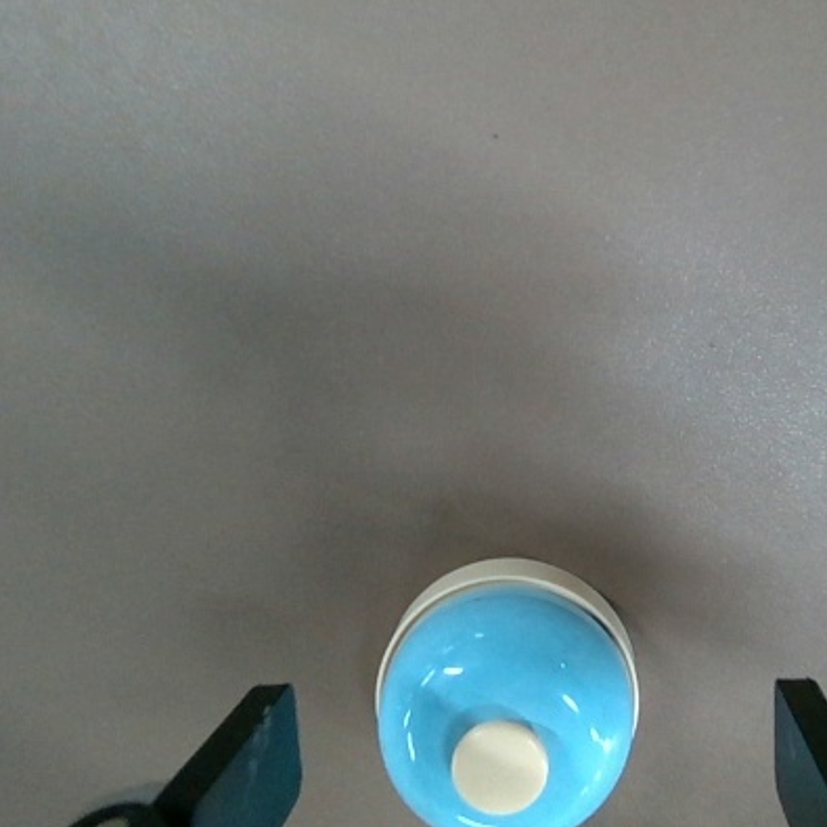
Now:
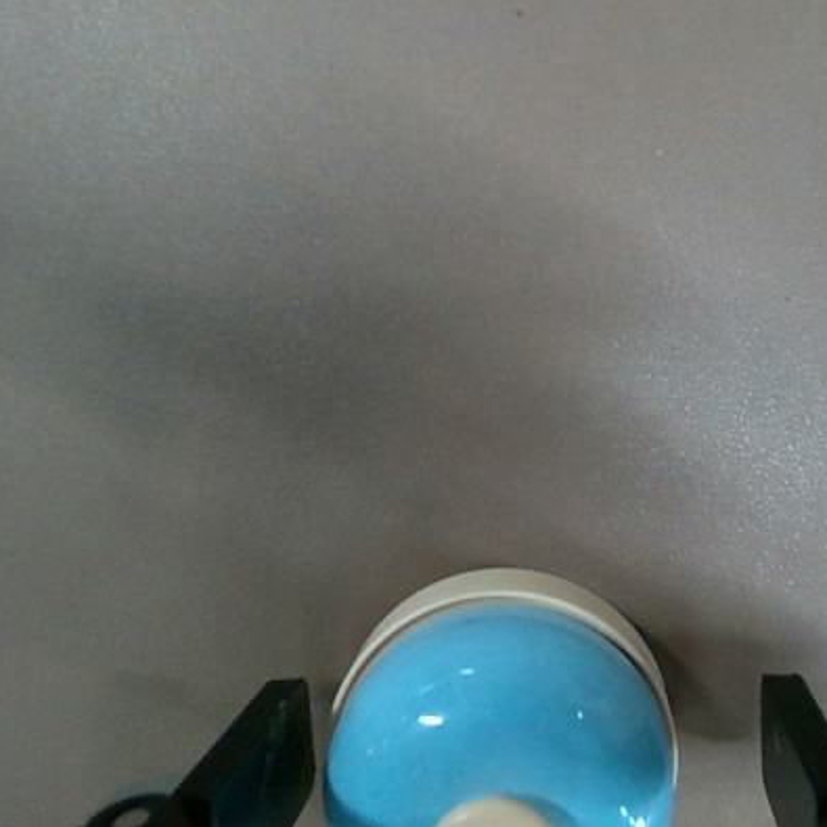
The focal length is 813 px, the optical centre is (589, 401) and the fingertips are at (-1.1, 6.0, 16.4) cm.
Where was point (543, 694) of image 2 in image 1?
[535, 651]
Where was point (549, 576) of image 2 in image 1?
[542, 563]
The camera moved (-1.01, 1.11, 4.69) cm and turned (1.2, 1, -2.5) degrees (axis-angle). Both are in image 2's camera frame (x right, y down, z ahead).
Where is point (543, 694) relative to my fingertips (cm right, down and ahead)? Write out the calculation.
Same point in image 1: (535, 651)
Lens distortion: small
With the camera's turn undone = (535, 651) rotated by (-1.2, -1, 2.5) degrees = (509, 667)
Parallax in x = 509 - 543 = -34 px
Pixels from centre = 509 - 589 = -80 px
Depth = (focal length * move right - pixels from centre * move ahead) / parallax = (813 * (-1.01) - (-80) * 4.69) / (-34) = (-821.13 - (-375.2)) / (-34) = -445.93 / (-34) = 13.1 cm
Right of the camera = (x - centre x) * depth / focal length = (543 - 589) * 13.1 / 813 = -0.7 cm
Down from the camera = (y - centre y) * depth / focal length = (694 - 401) * 13.1 / 813 = 4.7 cm
Offset = (right, down, depth) - fingertips = (-0.7, 4.7, 13.1) - (-1.1, 6.0, 16.4) = (0.4, -1.3, -3.3) cm
Would the fingertips close on that exact spot? maybe
